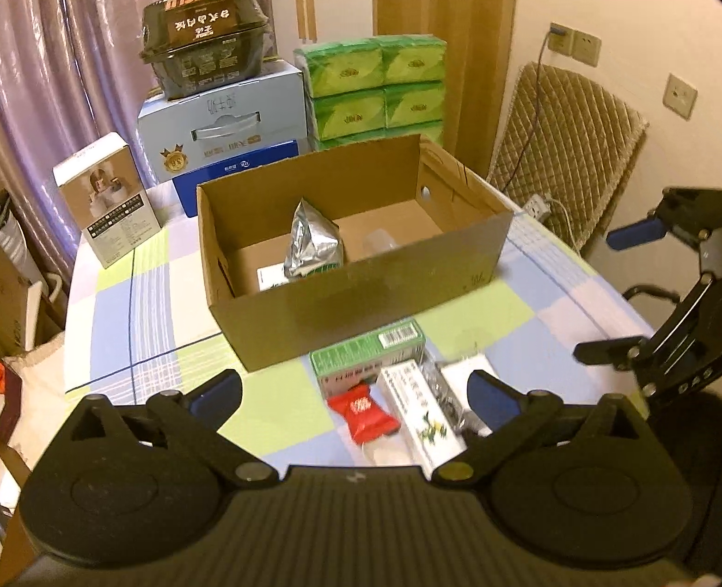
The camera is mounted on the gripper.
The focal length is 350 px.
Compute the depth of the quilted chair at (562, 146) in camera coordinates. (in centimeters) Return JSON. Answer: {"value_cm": 78.7}
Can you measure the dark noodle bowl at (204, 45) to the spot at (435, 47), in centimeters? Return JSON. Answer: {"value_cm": 39.4}
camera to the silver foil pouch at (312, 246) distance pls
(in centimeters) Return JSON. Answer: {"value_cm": 42.4}
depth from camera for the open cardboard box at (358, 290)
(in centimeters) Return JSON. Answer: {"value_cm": 34.1}
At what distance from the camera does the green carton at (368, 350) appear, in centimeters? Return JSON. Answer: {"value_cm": 33.3}
